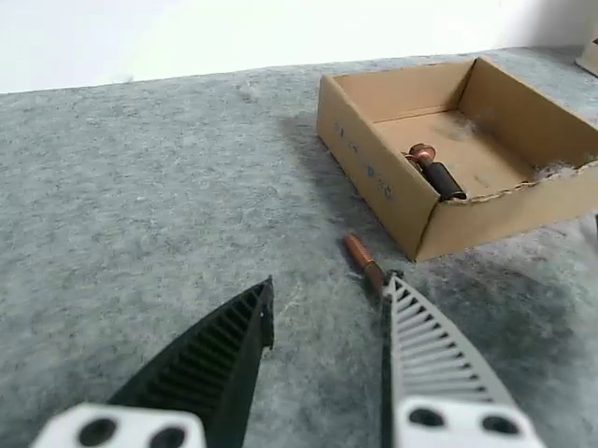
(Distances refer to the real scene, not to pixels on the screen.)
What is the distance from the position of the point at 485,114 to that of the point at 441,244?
19.9cm

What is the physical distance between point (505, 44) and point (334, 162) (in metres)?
0.38

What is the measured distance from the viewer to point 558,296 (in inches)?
9.51

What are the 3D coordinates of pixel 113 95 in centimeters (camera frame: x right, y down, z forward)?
(-17.9, -12.4, 40.6)

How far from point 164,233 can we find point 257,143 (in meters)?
0.12

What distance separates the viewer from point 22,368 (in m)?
0.19

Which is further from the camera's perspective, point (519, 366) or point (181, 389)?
point (519, 366)

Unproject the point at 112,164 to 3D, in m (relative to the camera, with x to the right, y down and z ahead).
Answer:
(-0.143, -0.046, 0.324)

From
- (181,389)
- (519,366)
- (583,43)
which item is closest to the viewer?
(181,389)

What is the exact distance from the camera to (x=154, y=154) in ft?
1.10

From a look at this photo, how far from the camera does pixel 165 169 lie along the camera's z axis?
0.32m

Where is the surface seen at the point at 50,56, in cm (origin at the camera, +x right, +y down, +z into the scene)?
(-23.4, -15.9, 39.7)

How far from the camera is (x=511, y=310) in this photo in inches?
9.15

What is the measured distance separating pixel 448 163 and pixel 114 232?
0.25 meters

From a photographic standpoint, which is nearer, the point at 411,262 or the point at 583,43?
the point at 411,262

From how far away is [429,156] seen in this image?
12.32 inches

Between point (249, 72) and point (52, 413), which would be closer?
point (52, 413)

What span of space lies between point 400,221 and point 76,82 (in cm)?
35.5

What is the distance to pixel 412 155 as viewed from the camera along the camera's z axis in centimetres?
31.5

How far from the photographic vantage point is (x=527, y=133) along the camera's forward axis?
0.35 metres

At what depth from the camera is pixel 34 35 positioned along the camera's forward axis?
382mm

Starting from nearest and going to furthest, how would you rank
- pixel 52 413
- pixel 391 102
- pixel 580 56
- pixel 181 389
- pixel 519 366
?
pixel 181 389
pixel 52 413
pixel 519 366
pixel 391 102
pixel 580 56

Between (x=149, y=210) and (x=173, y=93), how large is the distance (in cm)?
17.6
